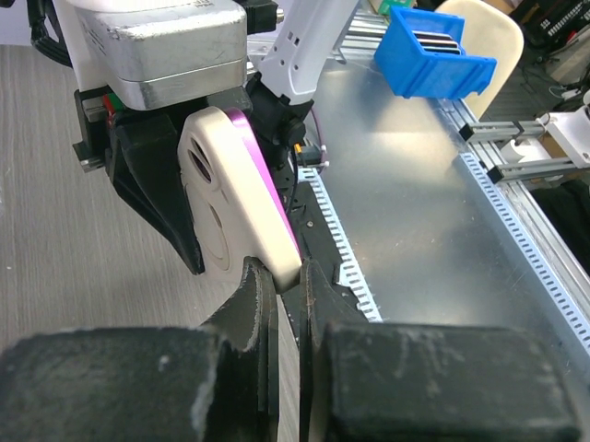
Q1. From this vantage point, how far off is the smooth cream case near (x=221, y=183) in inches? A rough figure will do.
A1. 5 inches.

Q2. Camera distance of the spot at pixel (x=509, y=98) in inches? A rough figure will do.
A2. 105 inches.

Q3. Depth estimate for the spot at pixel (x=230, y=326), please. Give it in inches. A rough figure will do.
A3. 3 inches.

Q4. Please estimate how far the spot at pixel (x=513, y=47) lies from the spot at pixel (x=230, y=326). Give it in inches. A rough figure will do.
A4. 59 inches.

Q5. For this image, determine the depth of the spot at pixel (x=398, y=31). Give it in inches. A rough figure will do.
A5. 28 inches.

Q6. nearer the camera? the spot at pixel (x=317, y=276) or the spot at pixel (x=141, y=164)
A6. The spot at pixel (x=317, y=276).

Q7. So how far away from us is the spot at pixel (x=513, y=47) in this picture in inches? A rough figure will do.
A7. 48 inches.

